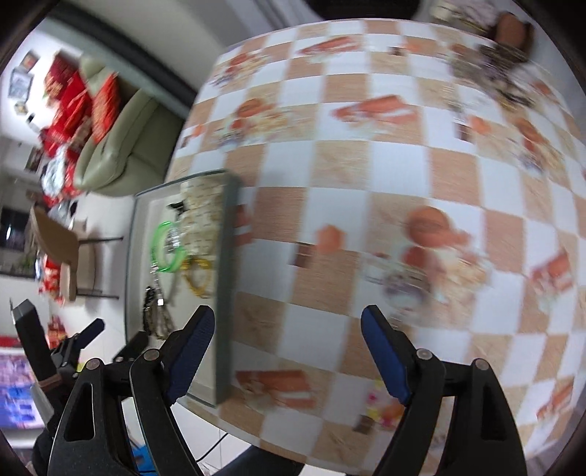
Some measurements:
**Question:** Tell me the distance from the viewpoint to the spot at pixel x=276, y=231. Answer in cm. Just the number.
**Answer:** 25.0

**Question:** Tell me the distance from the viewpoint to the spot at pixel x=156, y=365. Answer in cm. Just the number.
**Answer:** 6.6

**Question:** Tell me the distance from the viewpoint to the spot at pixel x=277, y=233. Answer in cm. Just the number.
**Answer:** 25.0

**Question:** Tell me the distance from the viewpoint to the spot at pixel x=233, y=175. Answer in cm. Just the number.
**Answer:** 26.0

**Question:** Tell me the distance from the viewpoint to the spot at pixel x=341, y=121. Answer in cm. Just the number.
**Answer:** 23.7

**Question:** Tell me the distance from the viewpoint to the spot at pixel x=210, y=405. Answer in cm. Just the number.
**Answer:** 21.3

